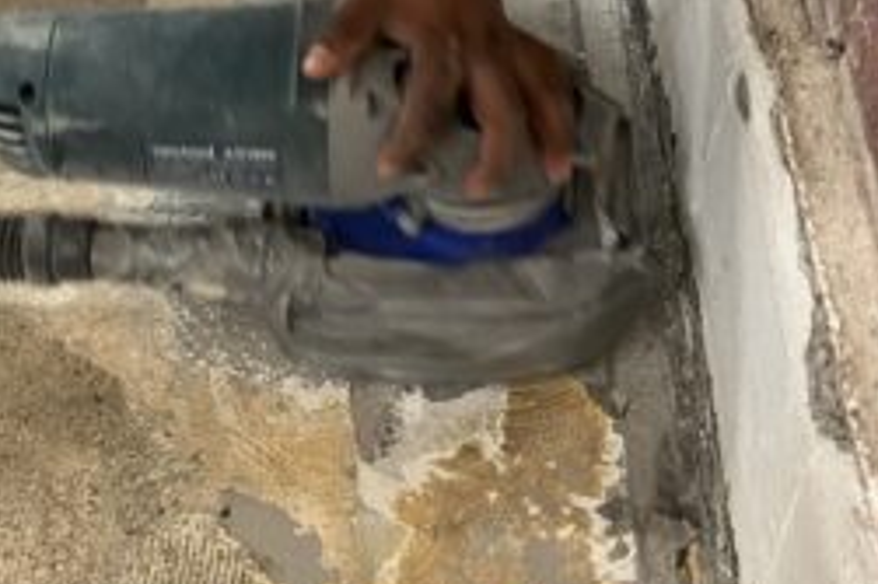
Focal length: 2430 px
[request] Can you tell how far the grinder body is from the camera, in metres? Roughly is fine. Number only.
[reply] 1.4
